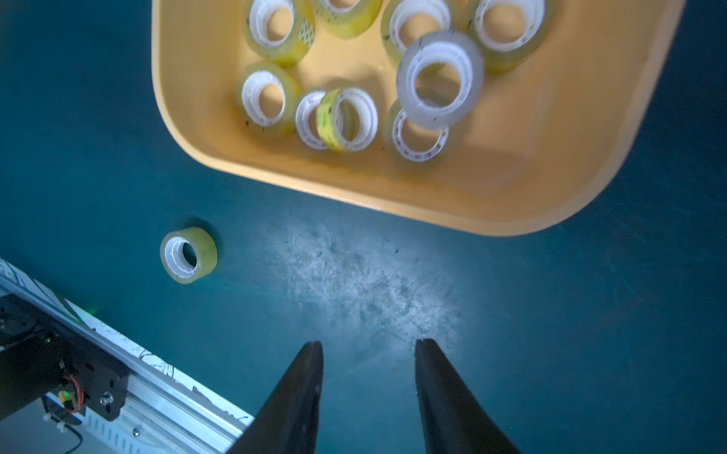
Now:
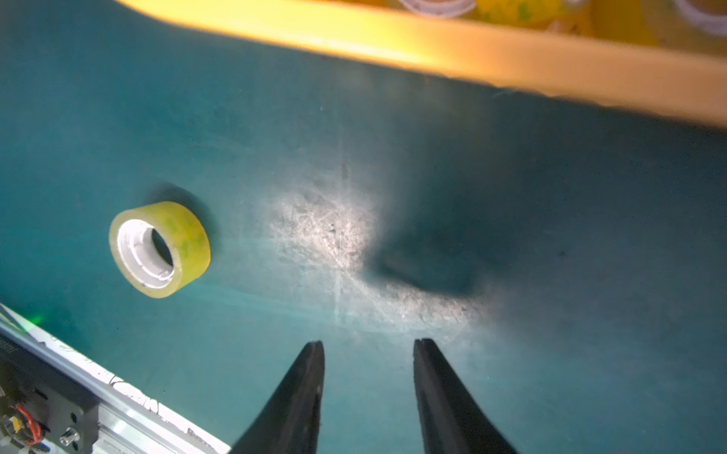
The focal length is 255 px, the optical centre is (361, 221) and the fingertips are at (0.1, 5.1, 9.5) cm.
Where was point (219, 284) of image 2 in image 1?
[221, 276]
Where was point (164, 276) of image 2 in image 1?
[190, 271]
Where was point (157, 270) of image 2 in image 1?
[185, 268]
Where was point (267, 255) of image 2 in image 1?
[250, 257]
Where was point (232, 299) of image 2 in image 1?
[228, 286]
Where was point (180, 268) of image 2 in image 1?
[200, 266]
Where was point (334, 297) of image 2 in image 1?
[287, 282]
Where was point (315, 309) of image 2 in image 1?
[277, 289]
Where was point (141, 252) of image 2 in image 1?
[176, 256]
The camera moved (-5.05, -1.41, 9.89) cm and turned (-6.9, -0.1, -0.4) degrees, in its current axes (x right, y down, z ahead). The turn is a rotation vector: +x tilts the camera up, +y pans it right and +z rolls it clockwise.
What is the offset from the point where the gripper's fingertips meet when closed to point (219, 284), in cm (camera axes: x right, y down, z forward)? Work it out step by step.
Match in image 1: (221, 276)
Lens distortion: small
Without the rotation = (221, 276) rotated by (6.9, 0.1, 0.4) degrees = (224, 244)
Shift in y = 244 − 284 = -40 px
Pixels from centre = 244 − 221 = 23 px
Depth = (focal length × move down − pixels from centre × move ahead) ÷ shift = (255 × (-1.41) − 23 × 9.89) ÷ (-40) = (-359.55 − 227.47) ÷ (-40) = -587.02 ÷ (-40) = 14.7 cm
Right of the camera = (x − centre x) × depth ÷ focal length = (219 − 361) × 14.7 ÷ 255 = -8.2 cm
Down from the camera = (y − centre y) × depth ÷ focal length = (284 − 221) × 14.7 ÷ 255 = 3.6 cm
Offset = (right, down, depth) − fingertips = (-8.2, 3.6, 14.7) − (0.1, 5.1, 9.5) = (-8.3, -1.5, 5.2) cm
Would closing now pinch that exact spot? no
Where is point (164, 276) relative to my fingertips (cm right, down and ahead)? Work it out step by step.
Match in image 1: (190, 271)
Lens distortion: small
Without the rotation = (190, 271) rotated by (6.9, 0.1, 0.4) degrees = (193, 238)
Shift in y = 238 − 276 = -38 px
Pixels from centre = 238 − 221 = 17 px
Depth = (focal length × move down − pixels from centre × move ahead) ÷ shift = (255 × (-1.41) − 17 × 9.89) ÷ (-38) = (-359.55 − 168.13) ÷ (-38) = -527.68 ÷ (-38) = 13.9 cm
Right of the camera = (x − centre x) × depth ÷ focal length = (164 − 361) × 13.9 ÷ 255 = -10.7 cm
Down from the camera = (y − centre y) × depth ÷ focal length = (276 − 221) × 13.9 ÷ 255 = 3.0 cm
Offset = (right, down, depth) − fingertips = (-10.7, 3.0, 13.9) − (0.1, 5.1, 9.5) = (-10.8, -2.1, 4.4) cm
Would closing now pinch that exact spot? no
